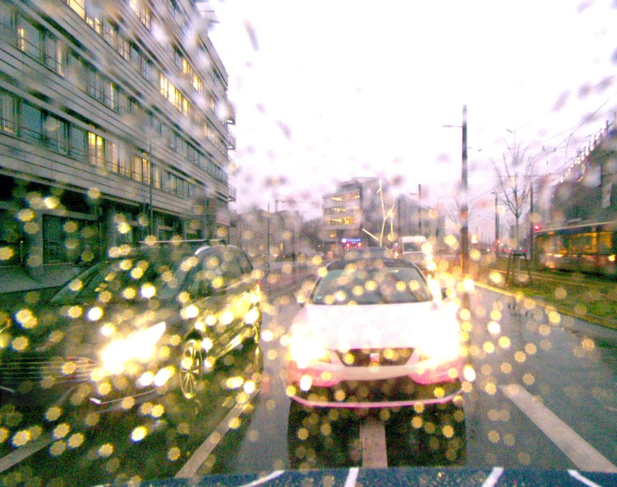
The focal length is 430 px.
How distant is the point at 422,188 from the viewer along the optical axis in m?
52.6

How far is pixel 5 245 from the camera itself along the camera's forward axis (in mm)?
17986

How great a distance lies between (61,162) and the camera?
19155 millimetres

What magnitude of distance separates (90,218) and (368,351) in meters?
22.7

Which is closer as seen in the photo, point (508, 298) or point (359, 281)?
point (359, 281)

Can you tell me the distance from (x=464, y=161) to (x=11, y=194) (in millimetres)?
21180

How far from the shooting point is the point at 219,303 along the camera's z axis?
5.26m

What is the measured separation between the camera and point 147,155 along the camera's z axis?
2814 centimetres

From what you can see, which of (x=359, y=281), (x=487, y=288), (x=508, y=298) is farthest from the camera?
(x=487, y=288)

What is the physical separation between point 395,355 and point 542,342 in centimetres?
471

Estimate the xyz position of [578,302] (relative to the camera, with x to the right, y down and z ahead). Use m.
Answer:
(7.56, 1.65, 11.05)

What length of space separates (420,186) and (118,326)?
5137cm

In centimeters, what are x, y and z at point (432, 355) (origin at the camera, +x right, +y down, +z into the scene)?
(112, 100, 366)

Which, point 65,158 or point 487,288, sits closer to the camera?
point 487,288

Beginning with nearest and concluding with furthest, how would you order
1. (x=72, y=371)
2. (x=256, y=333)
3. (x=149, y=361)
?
1. (x=72, y=371)
2. (x=149, y=361)
3. (x=256, y=333)

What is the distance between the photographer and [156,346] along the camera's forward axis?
4.33 m

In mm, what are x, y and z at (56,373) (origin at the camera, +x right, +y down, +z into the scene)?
(-2062, 1089, 3790)

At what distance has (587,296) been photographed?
42.8ft

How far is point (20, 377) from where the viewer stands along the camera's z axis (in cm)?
371

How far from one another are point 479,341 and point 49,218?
784 inches

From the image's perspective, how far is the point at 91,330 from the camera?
434cm

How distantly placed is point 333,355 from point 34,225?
1819 centimetres

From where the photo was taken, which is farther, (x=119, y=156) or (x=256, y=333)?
(x=119, y=156)
